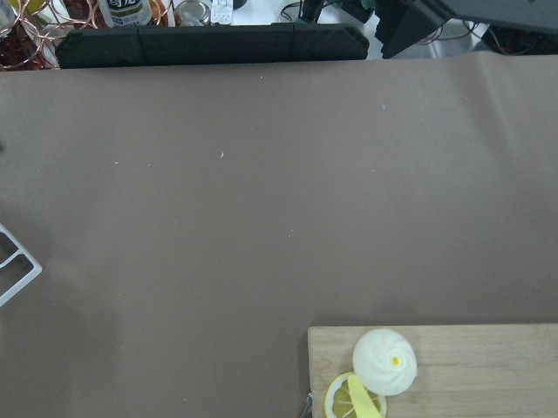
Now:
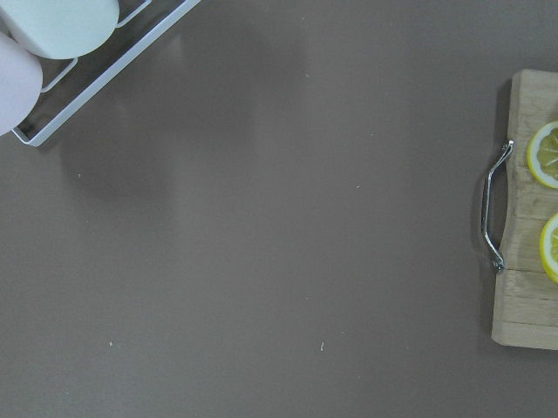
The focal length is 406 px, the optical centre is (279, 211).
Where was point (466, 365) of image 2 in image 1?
out of view
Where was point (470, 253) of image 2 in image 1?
out of view
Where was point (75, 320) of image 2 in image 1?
out of view
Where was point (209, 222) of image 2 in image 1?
out of view
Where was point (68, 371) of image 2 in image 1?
out of view
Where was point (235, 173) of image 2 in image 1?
out of view
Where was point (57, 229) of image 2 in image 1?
out of view
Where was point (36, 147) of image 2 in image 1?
out of view
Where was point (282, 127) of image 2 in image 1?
[103, 404]
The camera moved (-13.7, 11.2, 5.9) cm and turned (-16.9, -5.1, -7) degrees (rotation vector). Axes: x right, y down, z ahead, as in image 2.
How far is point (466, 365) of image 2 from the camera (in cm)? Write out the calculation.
In image 1: out of view, so can't triangulate
Depth by eye ≈ 32.7 cm
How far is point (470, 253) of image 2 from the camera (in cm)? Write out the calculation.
In image 1: out of view, so can't triangulate
Depth by eye ≈ 33.8 cm
